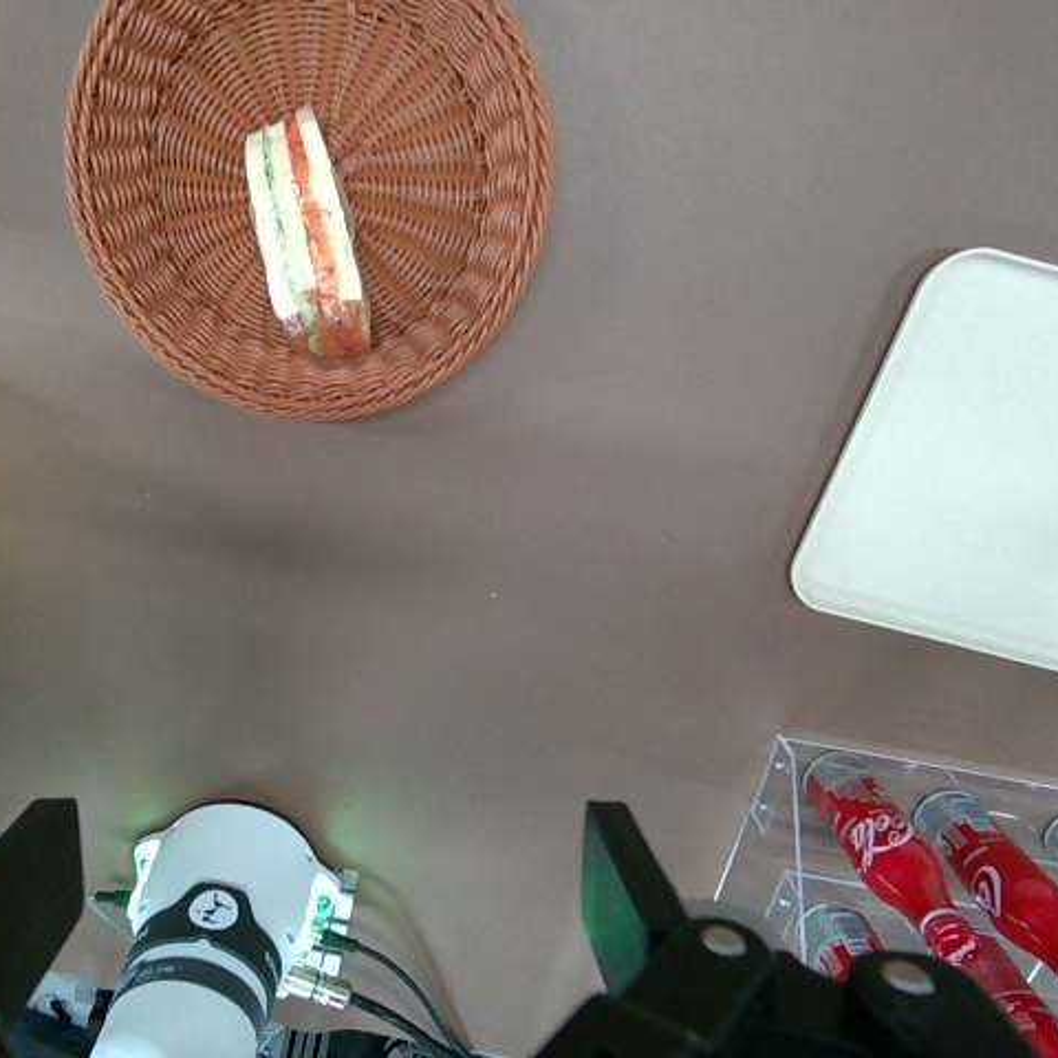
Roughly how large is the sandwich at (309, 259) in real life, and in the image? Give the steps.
Real size ≈ 14.2 cm
Edges: (278, 123), (332, 357)
Size in the image = √((332 − 278)² + (357 − 123)²) = 240 px
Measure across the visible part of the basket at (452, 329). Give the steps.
Real size ≈ 29.2 cm
Edges: (71, 211), (549, 211)
Size in the image = 549 − 71 = 478 px
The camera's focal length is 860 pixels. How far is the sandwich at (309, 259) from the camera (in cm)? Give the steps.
Distance = focal length × real size ÷ size in the image = 860 × 14.2 ÷ 240 = 50.9 cm
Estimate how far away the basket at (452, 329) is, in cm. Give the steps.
Distance = focal length × real size ÷ size in the image = 860 × 29.2 ÷ 478 = 52.5 cm
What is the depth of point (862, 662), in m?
0.66
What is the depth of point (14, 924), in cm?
12.3
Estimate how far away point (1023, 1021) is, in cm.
50.3
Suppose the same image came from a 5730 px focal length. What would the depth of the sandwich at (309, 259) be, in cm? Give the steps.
Distance = focal length × real size ÷ size in the image = 5730 × 14.2 ÷ 240 = 339.0 cm
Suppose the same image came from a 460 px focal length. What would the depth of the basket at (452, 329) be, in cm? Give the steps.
Distance = focal length × real size ÷ size in the image = 460 × 29.2 ÷ 478 = 28.1 cm
